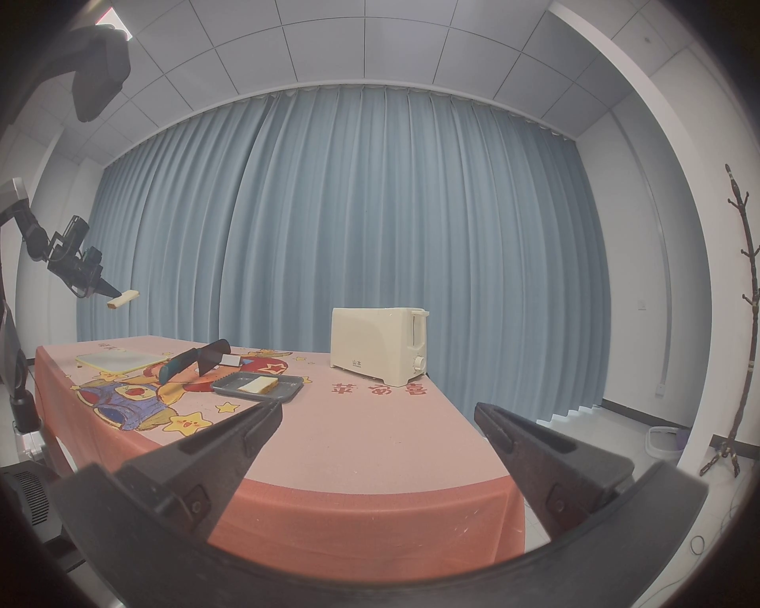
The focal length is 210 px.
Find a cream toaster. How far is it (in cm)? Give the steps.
Location: (376, 342)
Edges: (377, 378), (380, 308)
Apparent span = sqrt((380 - 377)**2 + (378 - 308)**2) = 70 px
Actual span ~ 15.0 cm
Distance = focal length * actual span / apparent span = 210 * 15.0 / 70 = 45.0 cm
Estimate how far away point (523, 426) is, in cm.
6.7
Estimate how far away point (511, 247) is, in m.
1.28
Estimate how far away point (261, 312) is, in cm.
120.9
